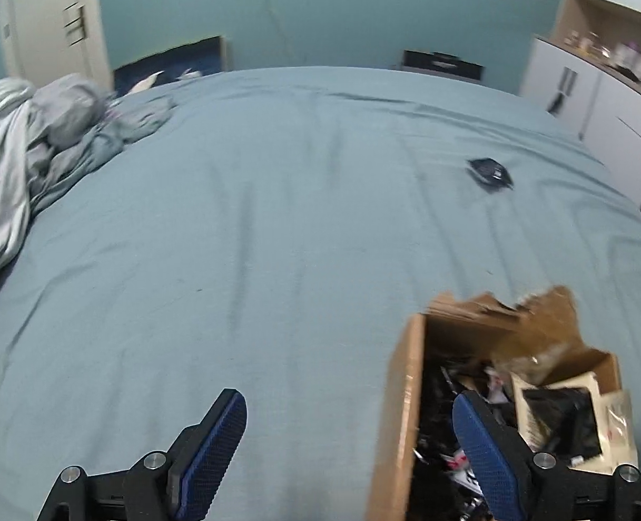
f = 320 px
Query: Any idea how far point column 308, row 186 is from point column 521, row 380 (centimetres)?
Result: 31.4
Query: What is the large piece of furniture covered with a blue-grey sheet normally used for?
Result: It is normally used for sleeping or resting.
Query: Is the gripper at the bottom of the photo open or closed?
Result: The gripper is open, as its two jaws are spread apart.
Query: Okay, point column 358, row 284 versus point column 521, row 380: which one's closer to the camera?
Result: point column 521, row 380
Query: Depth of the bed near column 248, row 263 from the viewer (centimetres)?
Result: 31.2
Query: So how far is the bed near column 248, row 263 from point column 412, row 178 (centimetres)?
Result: 24.4
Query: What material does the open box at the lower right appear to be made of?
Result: The box appears to be made of cardboard.
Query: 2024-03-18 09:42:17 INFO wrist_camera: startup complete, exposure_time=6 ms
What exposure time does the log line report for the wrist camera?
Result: The log line reports an exposure time of 6 ms.
